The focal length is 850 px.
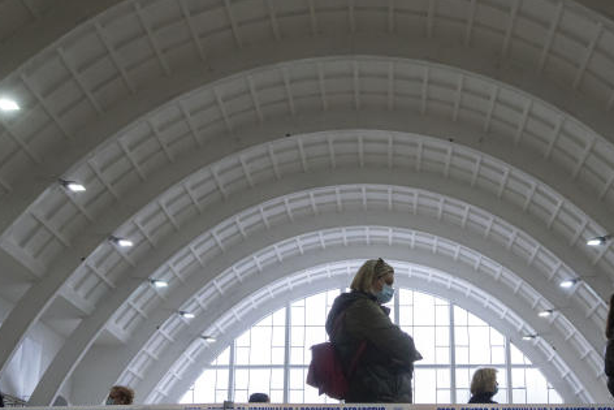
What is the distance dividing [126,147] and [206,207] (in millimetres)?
6305

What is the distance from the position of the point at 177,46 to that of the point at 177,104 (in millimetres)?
2683

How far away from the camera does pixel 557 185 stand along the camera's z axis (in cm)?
2703

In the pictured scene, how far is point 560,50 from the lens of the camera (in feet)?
74.5

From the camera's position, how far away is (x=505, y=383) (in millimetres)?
41885

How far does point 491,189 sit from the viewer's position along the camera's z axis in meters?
31.9

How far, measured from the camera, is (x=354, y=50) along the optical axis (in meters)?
24.3

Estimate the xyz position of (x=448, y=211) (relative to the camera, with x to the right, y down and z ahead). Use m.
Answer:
(6.00, 0.28, 35.73)

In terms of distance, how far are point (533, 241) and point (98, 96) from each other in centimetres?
1647

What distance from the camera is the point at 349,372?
5.68 meters

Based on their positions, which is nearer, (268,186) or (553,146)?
(553,146)

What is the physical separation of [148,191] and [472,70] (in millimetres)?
11399

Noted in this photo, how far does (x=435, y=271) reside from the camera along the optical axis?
4047 centimetres

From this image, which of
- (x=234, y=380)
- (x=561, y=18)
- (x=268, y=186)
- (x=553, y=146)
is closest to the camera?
(x=561, y=18)

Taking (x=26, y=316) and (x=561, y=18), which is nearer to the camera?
(x=561, y=18)

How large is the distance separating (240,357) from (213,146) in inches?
708

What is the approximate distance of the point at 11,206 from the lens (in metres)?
24.7

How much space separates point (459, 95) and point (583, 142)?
414 cm

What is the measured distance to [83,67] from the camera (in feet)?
76.1

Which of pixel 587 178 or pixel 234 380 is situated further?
pixel 234 380

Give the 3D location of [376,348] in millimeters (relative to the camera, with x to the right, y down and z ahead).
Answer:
(465, 951, 5609)

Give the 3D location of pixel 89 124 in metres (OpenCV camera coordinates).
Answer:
(-6.20, -2.30, 24.92)

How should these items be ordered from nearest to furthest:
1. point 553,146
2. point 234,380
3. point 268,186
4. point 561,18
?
point 561,18
point 553,146
point 268,186
point 234,380
